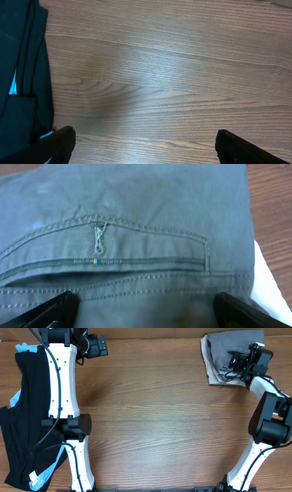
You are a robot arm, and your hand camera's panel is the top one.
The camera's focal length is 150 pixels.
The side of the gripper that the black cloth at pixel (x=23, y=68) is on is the left.
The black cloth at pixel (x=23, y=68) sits 29 cm from the camera.
